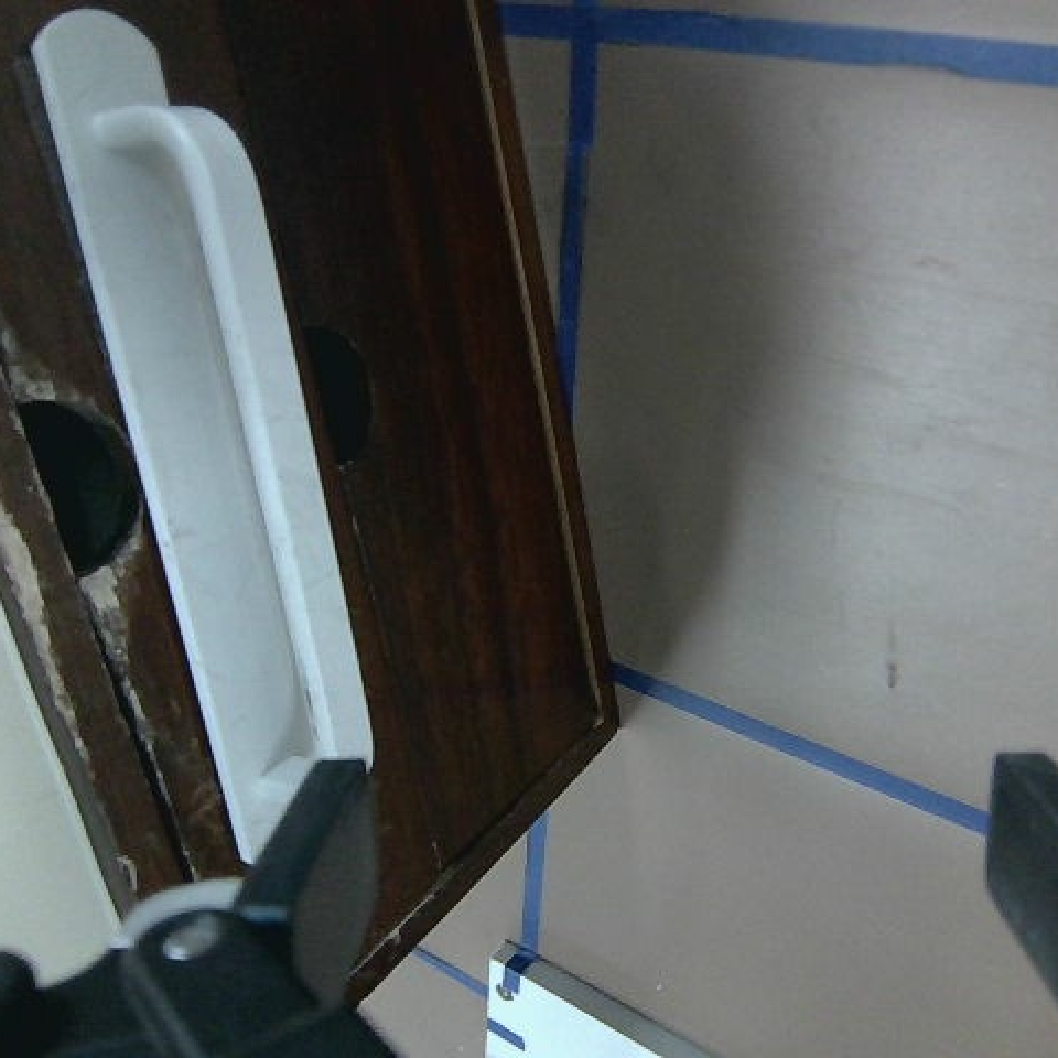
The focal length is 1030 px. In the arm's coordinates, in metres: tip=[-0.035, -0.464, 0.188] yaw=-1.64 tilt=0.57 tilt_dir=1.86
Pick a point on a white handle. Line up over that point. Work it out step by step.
White handle: at (157, 175)
Going straight down, the gripper lands at: (980, 438)
Offset right in the image: about -0.140 m
Offset up in the image: about 0.084 m
Image right, in the arm's axes = (cos(yaw), sin(yaw)) = (cos(-1.64), sin(-1.64)) = (-0.069, -0.998)
Image up, in the arm's axes = (-sin(yaw), cos(yaw)) = (0.998, -0.069)
Move = offset right * image right + offset up * image up = -0.140 * (-0.069, -0.998) + 0.084 * (0.998, -0.069) = (0.093, 0.134) m
New position = tip + move = (-0.035, -0.464) + (0.093, 0.134) = (0.058, -0.330) m
Length of the move = sqrt(0.093^2 + 0.134^2) = 0.163 m
Already lined up (within 0.02 m)? 0.163 >= 0.02, so no
